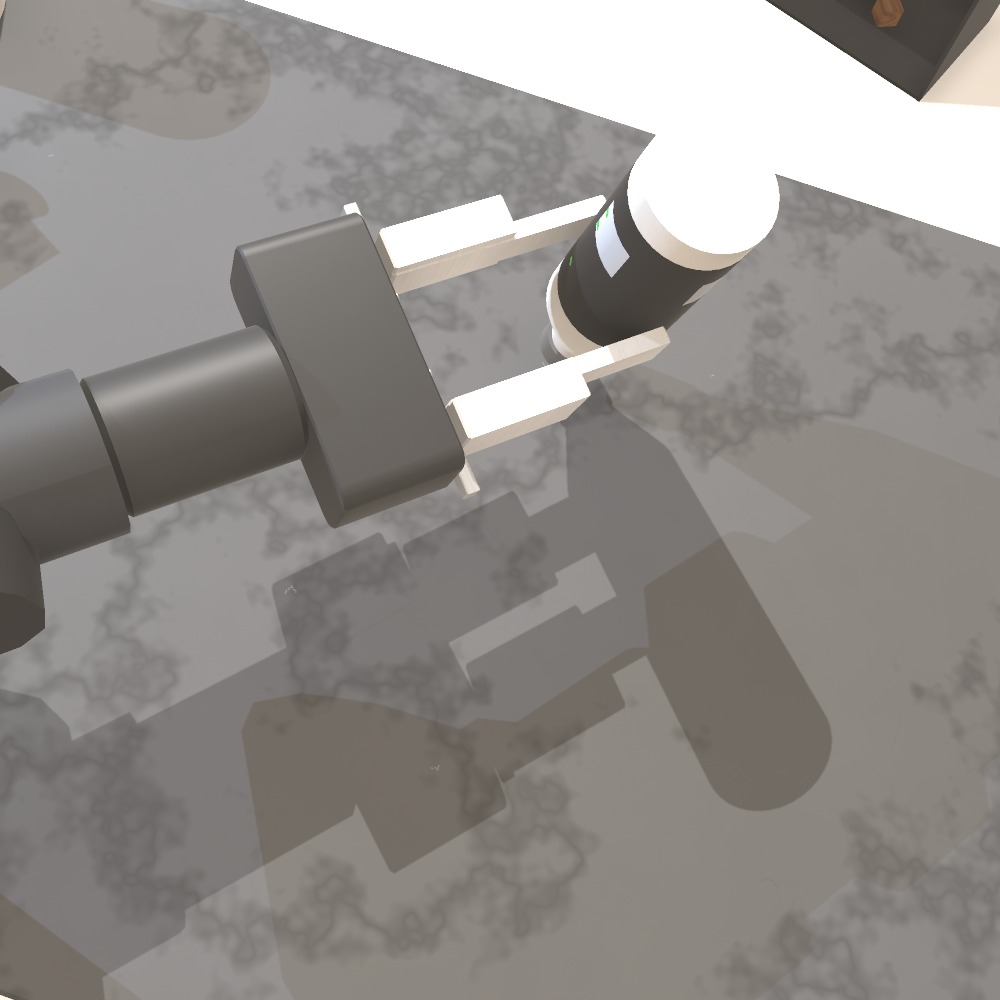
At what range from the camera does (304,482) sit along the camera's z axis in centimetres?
61.7

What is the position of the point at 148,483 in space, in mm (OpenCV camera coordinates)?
(-129, -6, 467)

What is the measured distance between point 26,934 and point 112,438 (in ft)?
0.720

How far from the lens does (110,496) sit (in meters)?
0.457

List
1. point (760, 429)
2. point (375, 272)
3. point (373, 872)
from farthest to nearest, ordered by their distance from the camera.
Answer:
1. point (760, 429)
2. point (373, 872)
3. point (375, 272)

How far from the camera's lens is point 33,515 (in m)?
0.447

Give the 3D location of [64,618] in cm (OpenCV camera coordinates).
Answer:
(-19.8, 5.4, 57.8)

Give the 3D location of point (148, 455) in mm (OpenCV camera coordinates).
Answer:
(-128, -16, 463)

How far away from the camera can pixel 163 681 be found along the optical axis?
0.572 m

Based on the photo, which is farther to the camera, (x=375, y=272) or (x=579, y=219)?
(x=579, y=219)

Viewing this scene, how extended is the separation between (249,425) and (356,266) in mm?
80

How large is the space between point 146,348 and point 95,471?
200 mm

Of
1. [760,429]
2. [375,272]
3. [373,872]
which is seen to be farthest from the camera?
[760,429]

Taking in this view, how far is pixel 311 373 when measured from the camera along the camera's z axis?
48.8cm

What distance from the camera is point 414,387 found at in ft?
1.634

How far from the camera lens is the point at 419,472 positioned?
492mm

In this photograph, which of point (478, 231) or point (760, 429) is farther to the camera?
point (760, 429)

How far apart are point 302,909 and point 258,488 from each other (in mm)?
197

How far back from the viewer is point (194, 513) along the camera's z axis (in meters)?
0.605

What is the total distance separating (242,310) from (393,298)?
6.8 centimetres

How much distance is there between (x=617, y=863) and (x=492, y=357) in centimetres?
25.9

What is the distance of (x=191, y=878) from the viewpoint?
0.540 metres
